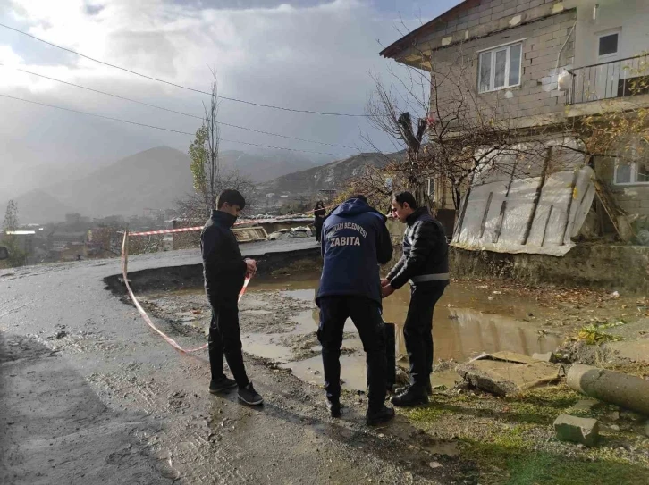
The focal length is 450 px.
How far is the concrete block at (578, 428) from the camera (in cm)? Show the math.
Opposite edges: (553, 426), (598, 434)
Real size ≈ 28.2 cm
Size in pixels = √((598 − 553)² + (434 − 426)²) = 46 px
Depth = focal length × real size / size in pixels = 450 × 28.2 / 46 = 275.9 cm
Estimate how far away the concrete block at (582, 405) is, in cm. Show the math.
Opposite edges: (569, 408), (599, 404)
Real size ≈ 21.7 cm
Size in pixels = √((599 − 569)² + (408 − 404)²) = 30 px
Depth = focal length × real size / size in pixels = 450 × 21.7 / 30 = 325.5 cm
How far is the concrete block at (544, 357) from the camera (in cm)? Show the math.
Opposite edges: (531, 357), (553, 355)
Real size ≈ 25.4 cm
Size in pixels = √((553 − 531)² + (357 − 355)²) = 22 px
Depth = focal length × real size / size in pixels = 450 × 25.4 / 22 = 519.5 cm
